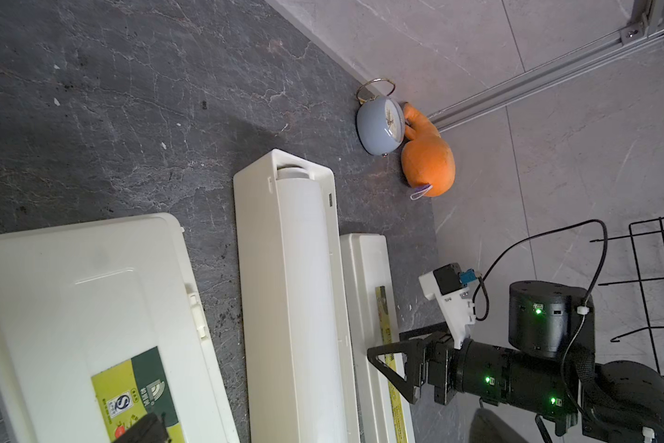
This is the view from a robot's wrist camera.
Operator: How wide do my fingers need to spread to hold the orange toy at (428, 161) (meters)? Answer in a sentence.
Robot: The orange toy at (428, 161) is approximately 0.089 m in width.
